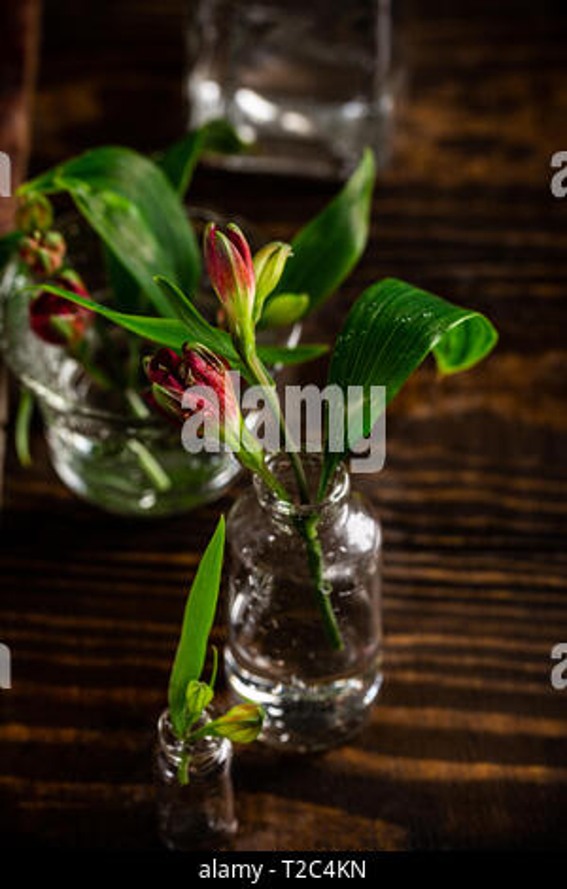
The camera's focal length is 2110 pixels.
Between the glass jar neck at (312,483) and the green stem in water at (303,490), the bigger item is the green stem in water.
A grasp on the red alstroemeria flower at (231,273) requires a jaw opening of about 0.5 inches.
The clear glass bottle at (293,619) is approximately 2.1 inches in width.
Seen from the camera, the clear glass bottle at (293,619) lies at a depth of 30.0 inches.
A string stretched from the green stem in water at (303,490) to the red alstroemeria flower at (231,273) would measure 3.5 inches.
